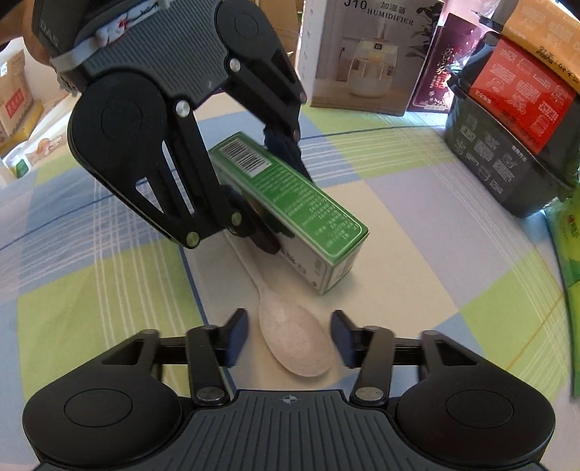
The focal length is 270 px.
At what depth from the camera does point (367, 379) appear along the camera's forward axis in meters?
0.063

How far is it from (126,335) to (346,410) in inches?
6.17

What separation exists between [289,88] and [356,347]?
142 millimetres

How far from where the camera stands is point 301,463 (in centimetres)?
3.7

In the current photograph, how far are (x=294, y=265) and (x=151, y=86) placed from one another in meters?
0.132

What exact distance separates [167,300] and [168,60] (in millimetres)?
143

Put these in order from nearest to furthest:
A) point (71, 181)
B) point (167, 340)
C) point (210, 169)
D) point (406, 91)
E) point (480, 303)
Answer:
point (167, 340), point (210, 169), point (480, 303), point (71, 181), point (406, 91)

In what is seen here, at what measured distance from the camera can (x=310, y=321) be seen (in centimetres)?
16.7

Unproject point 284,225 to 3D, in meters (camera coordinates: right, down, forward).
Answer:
(-0.002, -0.013, 0.141)

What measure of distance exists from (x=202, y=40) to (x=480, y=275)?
0.264 meters

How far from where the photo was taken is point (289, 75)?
14.1 cm

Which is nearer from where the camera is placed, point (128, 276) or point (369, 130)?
point (128, 276)

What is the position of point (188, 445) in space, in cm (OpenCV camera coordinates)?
(-1.9, 3.7, 3.9)

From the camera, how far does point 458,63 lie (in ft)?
0.816

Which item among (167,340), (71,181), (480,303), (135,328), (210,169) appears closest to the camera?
(167,340)

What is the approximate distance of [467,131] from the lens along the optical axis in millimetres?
249

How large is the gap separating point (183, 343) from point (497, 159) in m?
0.333

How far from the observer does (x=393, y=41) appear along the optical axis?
0.220 meters

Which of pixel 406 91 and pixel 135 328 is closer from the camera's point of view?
pixel 135 328

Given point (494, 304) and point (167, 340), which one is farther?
point (494, 304)

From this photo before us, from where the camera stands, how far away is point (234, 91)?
0.125 meters

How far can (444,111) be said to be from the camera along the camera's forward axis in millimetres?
342

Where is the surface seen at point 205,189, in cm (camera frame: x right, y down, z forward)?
(-3.8, -2.8, 11.7)
